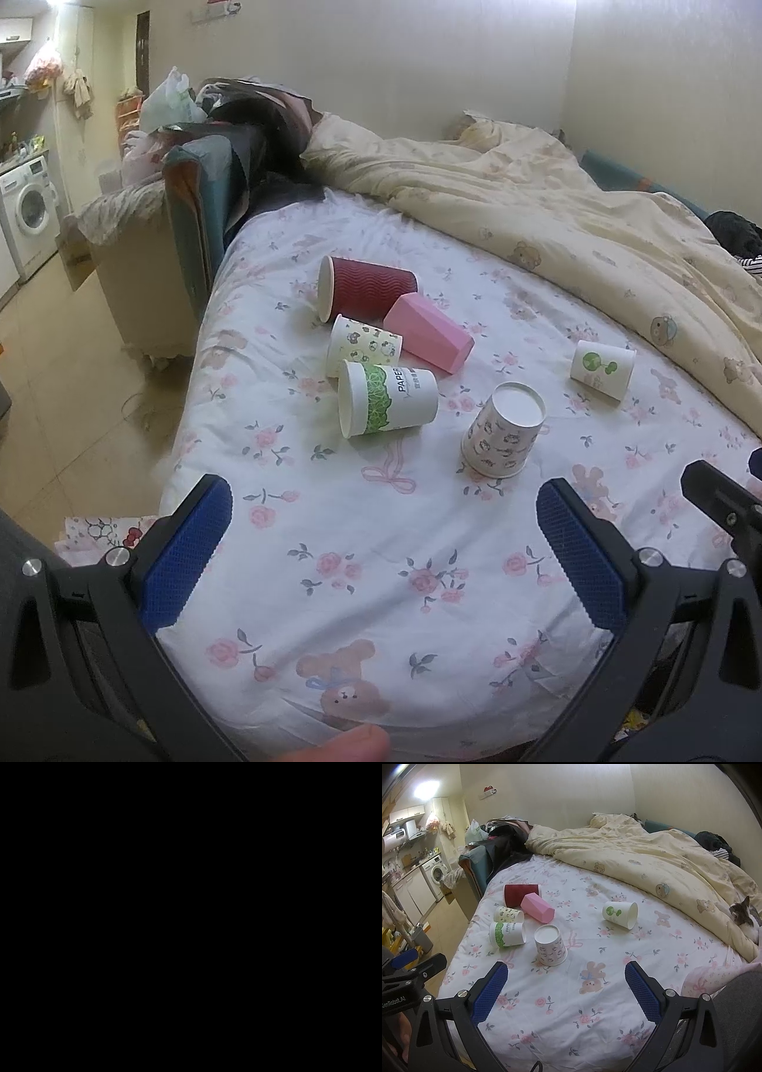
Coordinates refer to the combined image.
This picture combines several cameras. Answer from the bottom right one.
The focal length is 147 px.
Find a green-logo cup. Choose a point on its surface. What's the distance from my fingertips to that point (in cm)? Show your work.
Where the fingertips would meet: at (567, 961), depth ≈ 12.9 cm
Green-logo cup: at (620, 915), depth ≈ 33.8 cm
Ahead = object depth - fingertip depth = 33.8 - 12.9 = 20.9 cm
Right of the fingertips ≈ 13.1 cm
Down from the fingertips ≈ -5.2 cm
Distance = √(ahead² + right² + down²) = √(20.9² + 13.1² + (-5.2)²) = 25.2 cm
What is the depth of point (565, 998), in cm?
24.4
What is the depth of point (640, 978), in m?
0.084
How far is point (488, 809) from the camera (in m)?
1.137
